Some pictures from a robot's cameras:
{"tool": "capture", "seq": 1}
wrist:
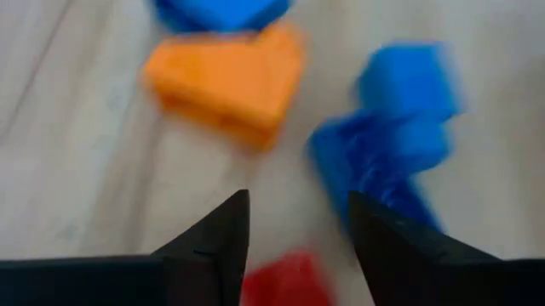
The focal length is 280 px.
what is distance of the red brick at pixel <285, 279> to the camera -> Roughly 113 millimeters
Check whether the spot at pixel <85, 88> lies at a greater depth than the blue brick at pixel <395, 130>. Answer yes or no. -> Yes
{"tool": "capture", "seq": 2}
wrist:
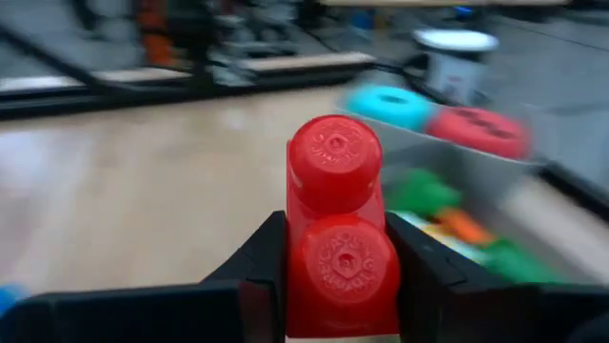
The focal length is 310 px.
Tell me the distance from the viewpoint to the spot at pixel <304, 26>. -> Roughly 3592 millimeters
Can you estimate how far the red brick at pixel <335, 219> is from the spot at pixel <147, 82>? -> Roughly 538 millimeters
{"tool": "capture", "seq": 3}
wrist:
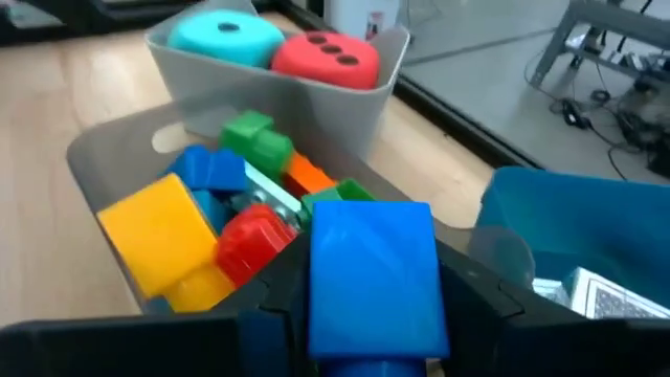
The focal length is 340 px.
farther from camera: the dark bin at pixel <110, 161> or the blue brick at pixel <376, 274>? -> The dark bin
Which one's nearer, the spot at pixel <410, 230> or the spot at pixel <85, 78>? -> The spot at pixel <410, 230>
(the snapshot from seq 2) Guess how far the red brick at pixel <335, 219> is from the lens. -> Roughly 78 millimeters
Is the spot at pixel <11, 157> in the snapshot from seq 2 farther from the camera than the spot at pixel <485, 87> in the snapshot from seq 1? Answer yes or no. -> Yes
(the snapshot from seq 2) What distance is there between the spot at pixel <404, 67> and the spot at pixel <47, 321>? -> Roughly 644 millimeters
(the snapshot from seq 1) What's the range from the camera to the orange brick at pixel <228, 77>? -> Roughly 112 millimeters
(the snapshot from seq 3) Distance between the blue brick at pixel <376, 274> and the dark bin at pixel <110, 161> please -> Roughly 168 millimeters
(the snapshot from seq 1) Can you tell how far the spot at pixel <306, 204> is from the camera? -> Roughly 129 millimeters
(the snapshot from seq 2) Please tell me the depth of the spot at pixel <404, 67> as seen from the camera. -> Roughly 597 millimeters
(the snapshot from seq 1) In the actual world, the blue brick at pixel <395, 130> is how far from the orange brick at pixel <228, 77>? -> Roughly 74 millimeters
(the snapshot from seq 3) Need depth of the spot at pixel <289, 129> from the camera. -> Roughly 251 millimeters
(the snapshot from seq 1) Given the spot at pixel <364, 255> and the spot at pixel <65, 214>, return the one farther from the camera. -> The spot at pixel <65, 214>
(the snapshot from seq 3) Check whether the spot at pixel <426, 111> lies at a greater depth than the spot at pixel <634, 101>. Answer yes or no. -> No
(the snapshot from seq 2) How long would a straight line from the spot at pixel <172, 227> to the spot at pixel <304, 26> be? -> Roughly 3746 millimeters
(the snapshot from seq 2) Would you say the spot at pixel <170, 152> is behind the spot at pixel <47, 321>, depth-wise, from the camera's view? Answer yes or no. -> Yes
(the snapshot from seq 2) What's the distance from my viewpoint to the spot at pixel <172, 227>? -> Roughly 287 millimeters
